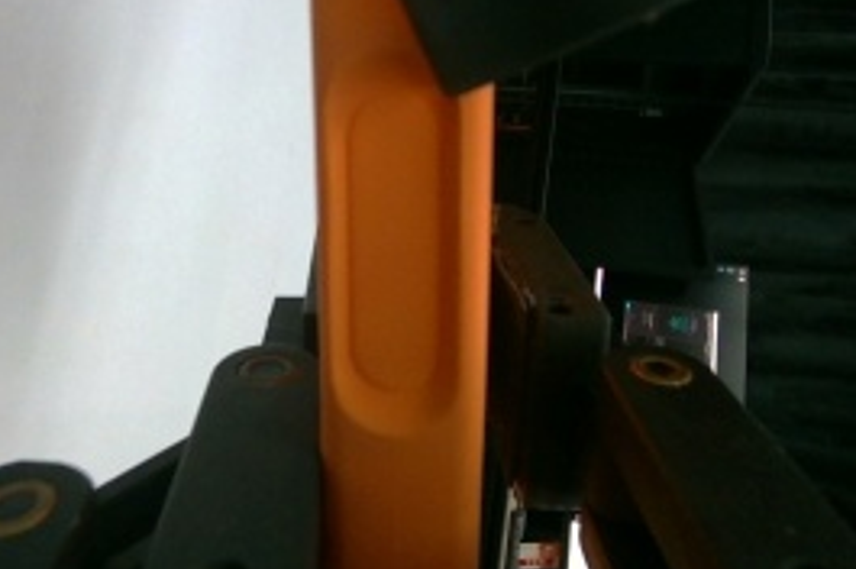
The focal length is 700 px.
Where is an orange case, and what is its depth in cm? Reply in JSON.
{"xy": [405, 137], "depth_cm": 5.3}
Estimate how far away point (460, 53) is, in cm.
6.2
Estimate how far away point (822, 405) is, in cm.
190.2
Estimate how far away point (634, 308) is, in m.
1.618
